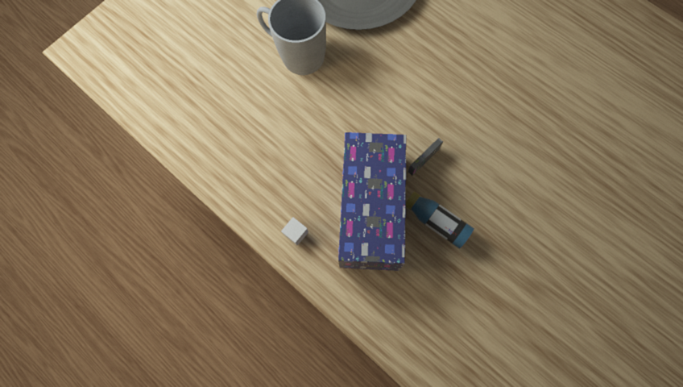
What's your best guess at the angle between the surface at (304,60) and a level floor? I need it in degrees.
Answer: 86
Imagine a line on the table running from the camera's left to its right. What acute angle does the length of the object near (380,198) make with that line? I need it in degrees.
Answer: 87
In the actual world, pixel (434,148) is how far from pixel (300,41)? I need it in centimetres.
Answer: 29.2
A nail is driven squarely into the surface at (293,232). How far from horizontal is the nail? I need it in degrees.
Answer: 90
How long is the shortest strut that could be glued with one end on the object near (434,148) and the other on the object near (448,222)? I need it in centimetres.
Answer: 3.6
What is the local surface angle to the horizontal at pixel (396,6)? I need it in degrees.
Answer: 19
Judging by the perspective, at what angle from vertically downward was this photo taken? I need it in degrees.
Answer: 17
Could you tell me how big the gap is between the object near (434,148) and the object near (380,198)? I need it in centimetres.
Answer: 1.3
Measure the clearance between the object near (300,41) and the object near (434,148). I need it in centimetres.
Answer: 26.0
